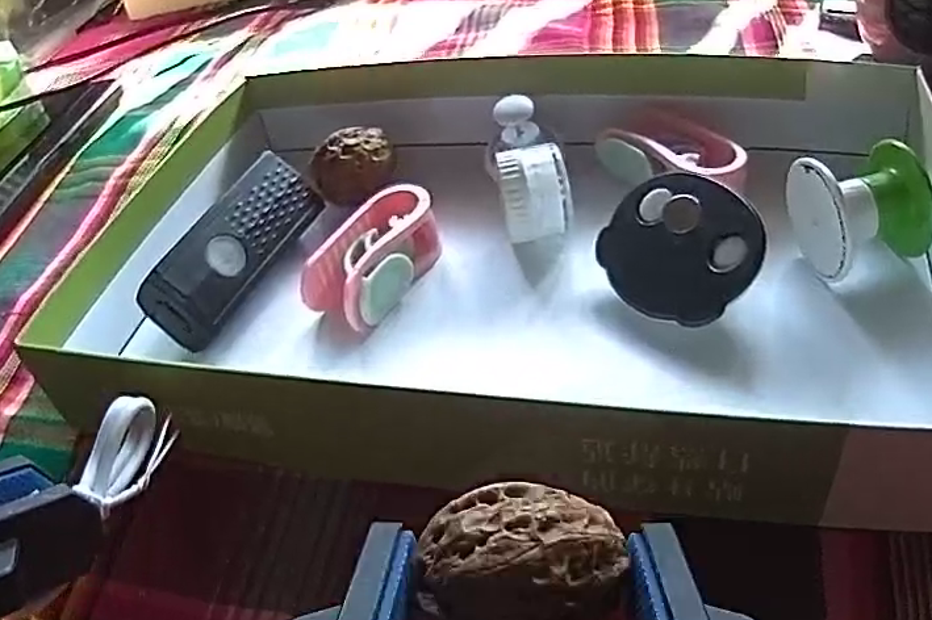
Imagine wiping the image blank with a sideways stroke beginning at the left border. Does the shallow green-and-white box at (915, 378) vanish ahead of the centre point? no
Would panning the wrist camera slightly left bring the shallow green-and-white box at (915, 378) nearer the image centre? no
